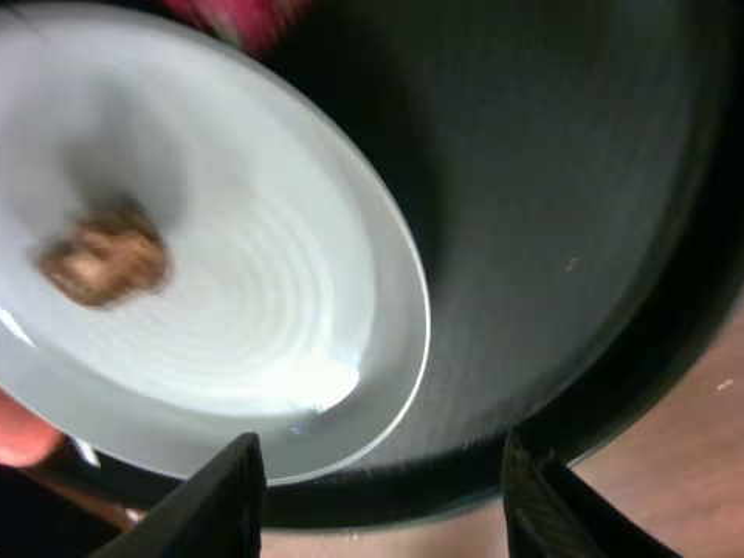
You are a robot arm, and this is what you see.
how far left or right do the fingers have to go to be in line with the plate located at (248, 327)
Give it in millimeters. left 55
what's the forward distance to the plate located at (248, 327) from the fingertips along the approach axis
Give it in millimeters. Leave out the unit. 103
